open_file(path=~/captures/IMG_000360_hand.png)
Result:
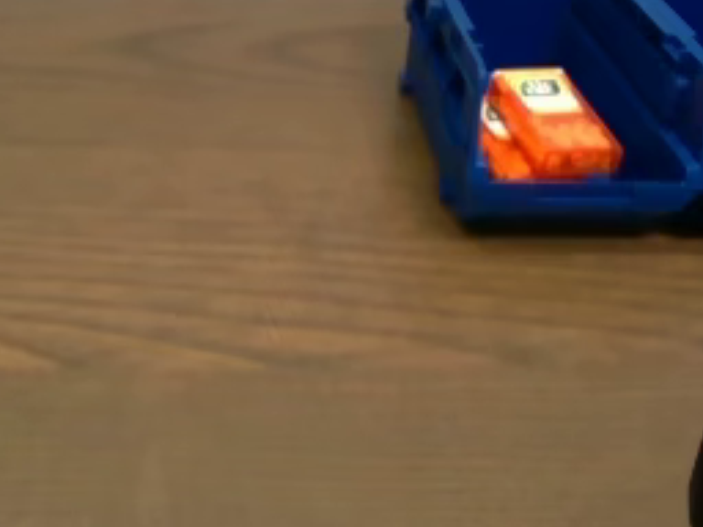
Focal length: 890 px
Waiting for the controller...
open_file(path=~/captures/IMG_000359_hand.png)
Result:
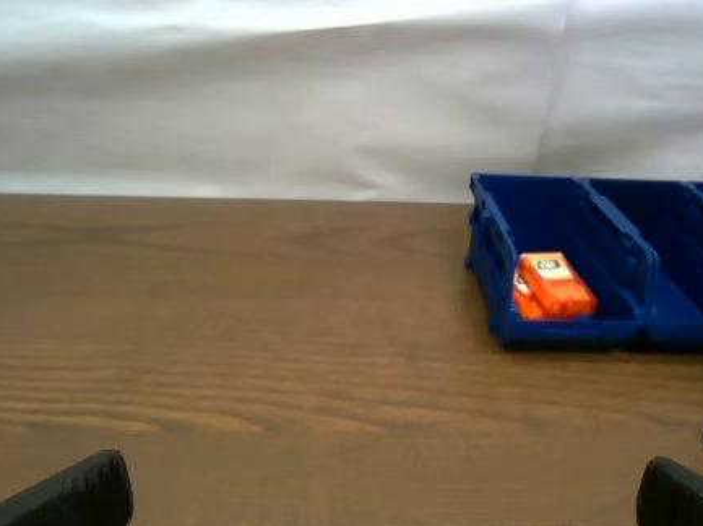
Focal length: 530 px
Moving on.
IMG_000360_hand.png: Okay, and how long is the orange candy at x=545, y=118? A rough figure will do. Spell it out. Sixty-one millimetres.
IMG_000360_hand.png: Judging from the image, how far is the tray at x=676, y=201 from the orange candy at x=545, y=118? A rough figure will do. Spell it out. Sixty-three millimetres.
